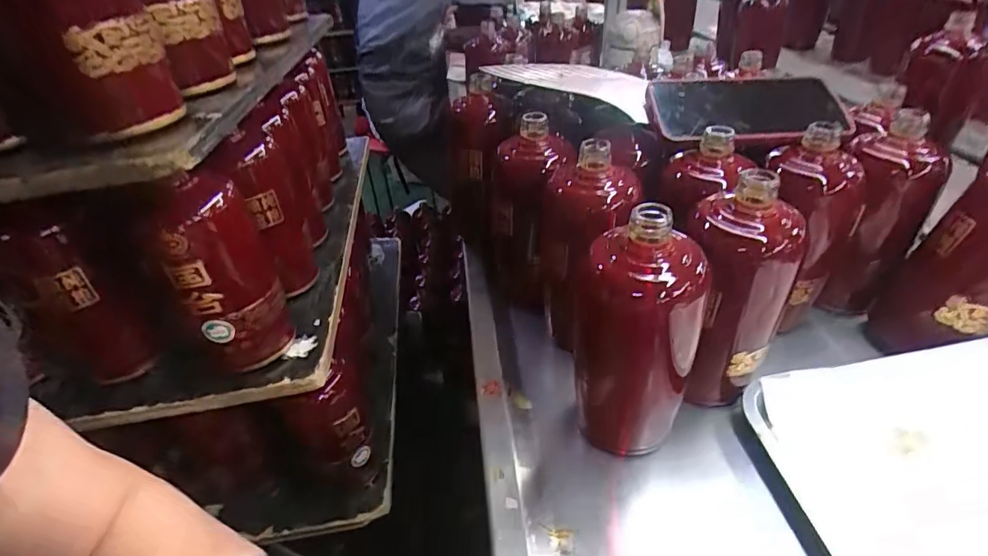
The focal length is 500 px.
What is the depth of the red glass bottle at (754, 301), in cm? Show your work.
Edges: (740, 173), (737, 400)
Actual span ≈ 17.3 cm
Apparent span = √((740 - 737)² + (400 - 173)²) = 227 px
Distance = focal length × actual span / apparent span = 500 × 17.3 / 227 = 38.1 cm
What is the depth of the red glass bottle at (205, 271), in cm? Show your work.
Edges: (168, 180), (260, 368)
Actual span ≈ 17.6 cm
Apparent span = √((260 - 168)² + (368 - 180)²) = 209 px
Distance = focal length × actual span / apparent span = 500 × 17.6 / 209 = 42.1 cm
